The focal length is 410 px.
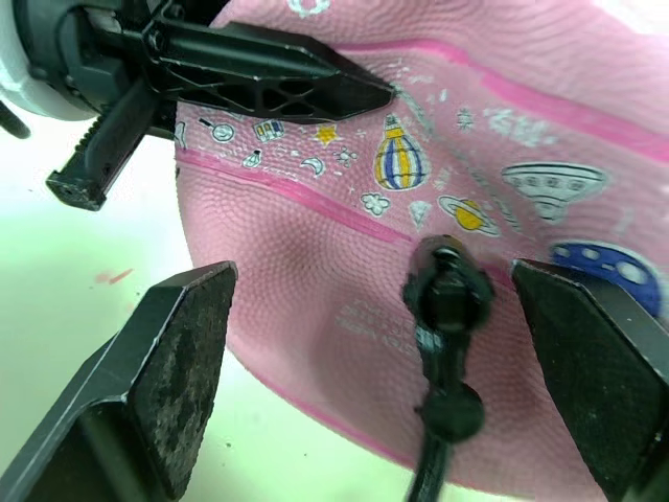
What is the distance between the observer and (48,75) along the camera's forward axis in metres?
0.12

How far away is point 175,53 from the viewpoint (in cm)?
11.6

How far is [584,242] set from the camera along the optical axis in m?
0.09

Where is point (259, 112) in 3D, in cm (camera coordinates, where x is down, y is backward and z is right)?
(-4.0, -12.1, -2.2)

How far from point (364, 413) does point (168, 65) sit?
0.374 ft

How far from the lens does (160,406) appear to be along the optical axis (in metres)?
0.06

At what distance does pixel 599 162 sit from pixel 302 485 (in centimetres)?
17.5

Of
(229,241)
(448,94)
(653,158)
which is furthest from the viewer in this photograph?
(229,241)

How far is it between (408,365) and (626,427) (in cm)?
5.8

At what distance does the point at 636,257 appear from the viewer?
0.255 ft

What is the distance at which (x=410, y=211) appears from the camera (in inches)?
4.76

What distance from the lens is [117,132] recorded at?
0.12 meters

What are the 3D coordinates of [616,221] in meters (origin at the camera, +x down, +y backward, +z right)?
(-0.005, -0.078, 0.054)

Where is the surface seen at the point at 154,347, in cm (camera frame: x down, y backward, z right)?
(1.5, -6.2, -2.7)

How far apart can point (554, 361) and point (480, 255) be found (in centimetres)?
3.4

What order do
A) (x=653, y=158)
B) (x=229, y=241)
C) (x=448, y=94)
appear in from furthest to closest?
1. (x=229, y=241)
2. (x=448, y=94)
3. (x=653, y=158)

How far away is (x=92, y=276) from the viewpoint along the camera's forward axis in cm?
24.2

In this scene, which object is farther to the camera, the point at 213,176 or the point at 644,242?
the point at 213,176

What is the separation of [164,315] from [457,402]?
63 mm

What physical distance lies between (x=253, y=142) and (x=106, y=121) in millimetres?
42

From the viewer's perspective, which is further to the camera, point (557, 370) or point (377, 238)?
point (377, 238)

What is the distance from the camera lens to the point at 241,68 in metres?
0.11

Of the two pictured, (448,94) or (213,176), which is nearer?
(448,94)
